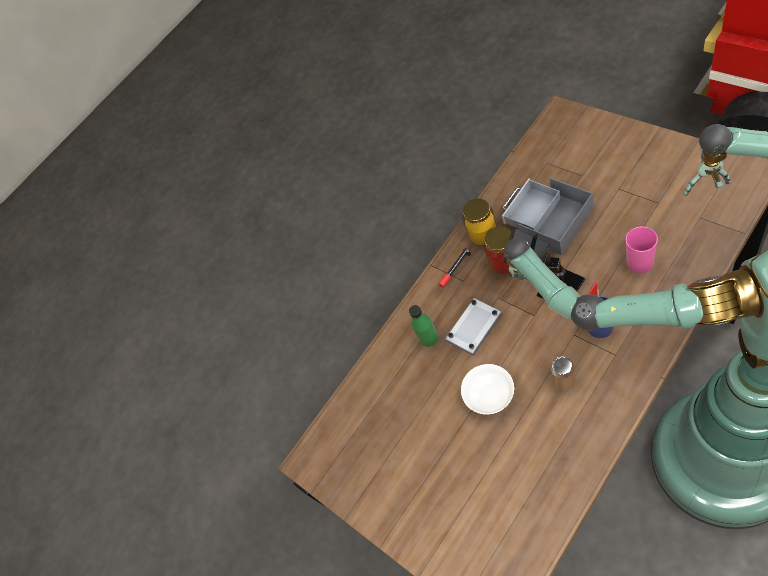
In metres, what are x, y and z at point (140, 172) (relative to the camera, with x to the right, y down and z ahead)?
(-1.535, -0.728, 4.242)

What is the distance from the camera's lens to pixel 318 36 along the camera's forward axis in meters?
4.413

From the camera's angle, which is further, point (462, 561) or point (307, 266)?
point (307, 266)

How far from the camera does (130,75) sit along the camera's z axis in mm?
4804

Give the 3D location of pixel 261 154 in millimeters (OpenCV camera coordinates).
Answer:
(-730, -795, 4008)

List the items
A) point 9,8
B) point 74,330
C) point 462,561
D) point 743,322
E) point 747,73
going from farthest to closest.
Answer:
point 9,8
point 74,330
point 747,73
point 462,561
point 743,322

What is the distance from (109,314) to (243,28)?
2.254 metres

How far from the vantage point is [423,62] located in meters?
4.004

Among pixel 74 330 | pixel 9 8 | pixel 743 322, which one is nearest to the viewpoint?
pixel 743 322

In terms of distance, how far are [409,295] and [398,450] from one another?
50.9 centimetres

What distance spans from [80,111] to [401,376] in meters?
3.697

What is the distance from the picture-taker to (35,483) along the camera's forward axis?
3300mm

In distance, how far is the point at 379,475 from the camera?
6.265ft

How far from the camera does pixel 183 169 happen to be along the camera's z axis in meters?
4.140

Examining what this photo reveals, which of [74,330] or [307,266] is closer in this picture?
[307,266]

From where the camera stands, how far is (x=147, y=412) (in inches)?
130.71

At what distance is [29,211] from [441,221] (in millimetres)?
2772

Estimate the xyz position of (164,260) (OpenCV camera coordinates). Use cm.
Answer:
(-124.0, -15.5, 380.2)

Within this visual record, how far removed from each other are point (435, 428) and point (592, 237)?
76.9 centimetres

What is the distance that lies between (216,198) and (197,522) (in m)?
1.841

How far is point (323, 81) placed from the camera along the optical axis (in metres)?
4.176

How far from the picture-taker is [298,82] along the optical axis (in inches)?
166.90

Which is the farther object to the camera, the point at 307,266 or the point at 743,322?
the point at 307,266
